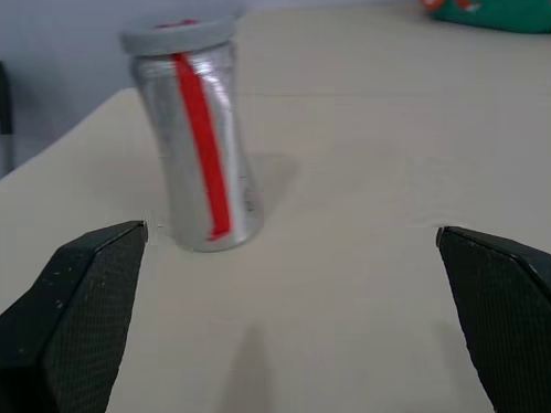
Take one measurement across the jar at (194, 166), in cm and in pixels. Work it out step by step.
Physical size ~ 10.6 cm
Endpoints: (179, 20), (203, 251)
Size in pixels = sqrt((203 - 179)**2 + (251 - 20)**2) = 232 px
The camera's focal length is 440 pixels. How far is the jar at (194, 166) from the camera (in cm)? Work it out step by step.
Distance = focal length * physical size / size in pixels = 440 * 10.6 / 232 = 20.1 cm
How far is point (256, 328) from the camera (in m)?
0.17
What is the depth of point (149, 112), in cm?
20.4
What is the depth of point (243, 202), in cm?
22.6
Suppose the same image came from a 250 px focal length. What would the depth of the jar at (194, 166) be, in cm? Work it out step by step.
Distance = focal length * physical size / size in pixels = 250 * 10.6 / 232 = 11.4 cm
